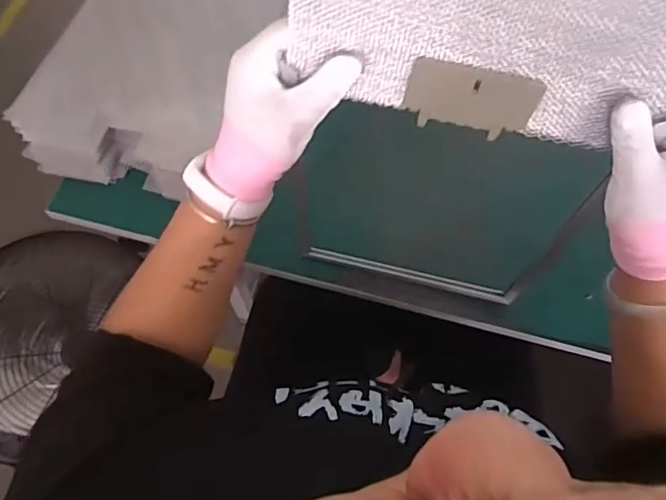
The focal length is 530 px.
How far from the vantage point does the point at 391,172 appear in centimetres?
76.2

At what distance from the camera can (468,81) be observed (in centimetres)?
34.7

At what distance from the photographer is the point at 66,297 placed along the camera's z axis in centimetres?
104.8

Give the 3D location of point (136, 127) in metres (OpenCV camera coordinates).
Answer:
(-0.230, -0.144, 0.627)

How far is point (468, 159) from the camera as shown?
0.731 metres

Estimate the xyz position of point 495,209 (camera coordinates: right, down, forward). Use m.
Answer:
(0.221, -0.055, 0.727)

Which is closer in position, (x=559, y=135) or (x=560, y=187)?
(x=559, y=135)

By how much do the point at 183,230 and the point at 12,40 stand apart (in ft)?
6.553

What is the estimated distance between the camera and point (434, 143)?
0.742 m

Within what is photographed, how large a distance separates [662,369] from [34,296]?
102.3 cm

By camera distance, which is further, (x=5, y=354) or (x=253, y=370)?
(x=5, y=354)

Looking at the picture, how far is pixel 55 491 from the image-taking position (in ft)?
1.087

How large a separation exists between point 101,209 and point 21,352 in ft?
1.518

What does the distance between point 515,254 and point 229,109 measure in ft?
1.584

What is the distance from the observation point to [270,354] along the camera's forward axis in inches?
32.48

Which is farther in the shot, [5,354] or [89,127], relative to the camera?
[5,354]

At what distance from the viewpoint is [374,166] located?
0.764m

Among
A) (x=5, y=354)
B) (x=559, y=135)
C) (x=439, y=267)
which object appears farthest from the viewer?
(x=5, y=354)

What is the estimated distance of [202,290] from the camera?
428mm

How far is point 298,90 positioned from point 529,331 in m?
0.432

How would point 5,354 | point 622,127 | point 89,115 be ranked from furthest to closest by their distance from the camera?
point 5,354, point 89,115, point 622,127

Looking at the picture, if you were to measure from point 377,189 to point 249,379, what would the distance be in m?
0.345

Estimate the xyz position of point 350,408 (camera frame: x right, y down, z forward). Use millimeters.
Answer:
(12, 110, 372)
